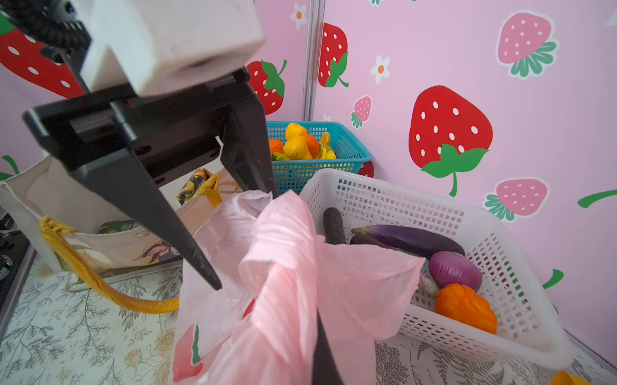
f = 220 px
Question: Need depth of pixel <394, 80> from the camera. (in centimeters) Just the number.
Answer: 55.7

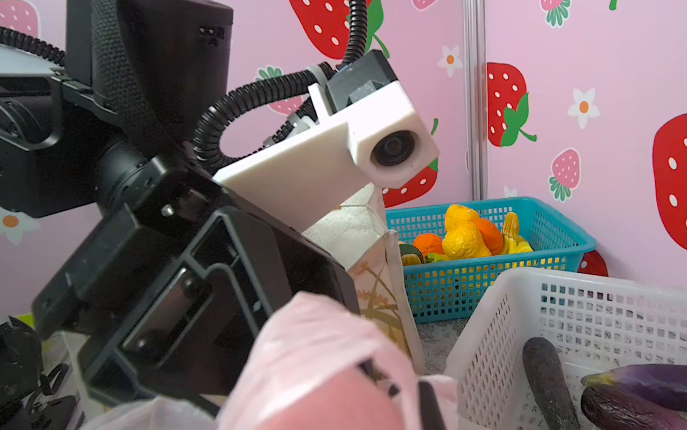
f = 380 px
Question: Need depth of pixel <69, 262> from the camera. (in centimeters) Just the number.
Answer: 14.3

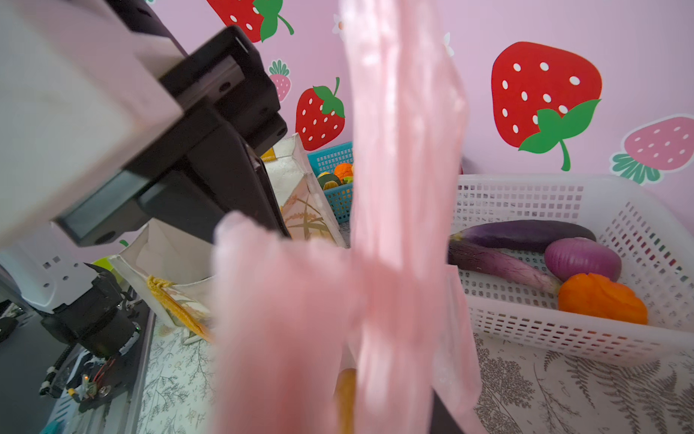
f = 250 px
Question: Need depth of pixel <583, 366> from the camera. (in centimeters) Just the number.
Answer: 28.9

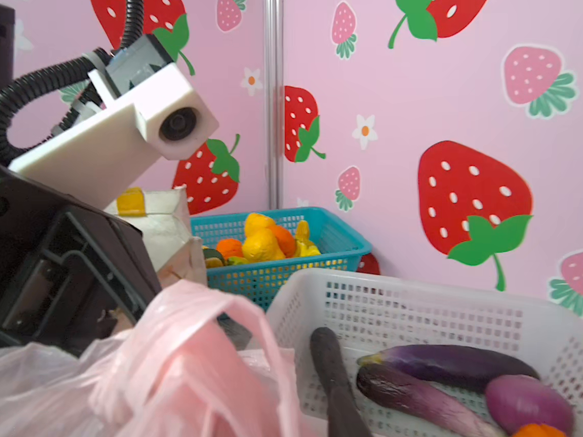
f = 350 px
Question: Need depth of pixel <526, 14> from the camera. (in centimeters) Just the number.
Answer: 44.6

